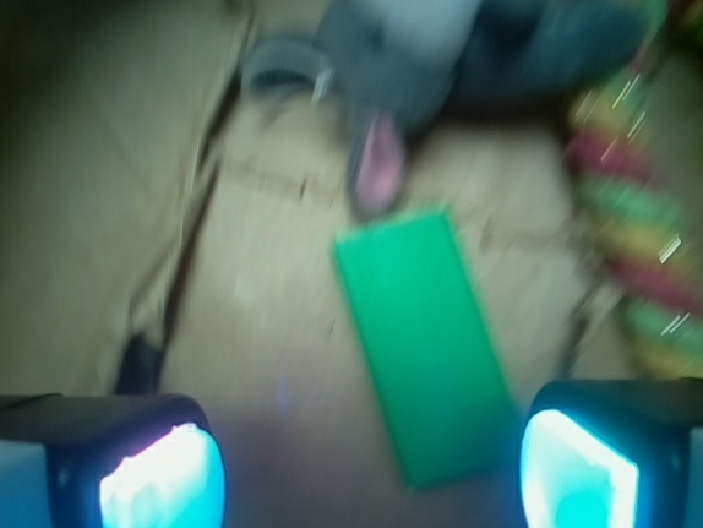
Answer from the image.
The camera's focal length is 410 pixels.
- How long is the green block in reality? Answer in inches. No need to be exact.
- 2in.
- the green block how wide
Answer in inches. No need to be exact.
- 1in.
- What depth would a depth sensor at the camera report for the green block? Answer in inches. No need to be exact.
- 4in.
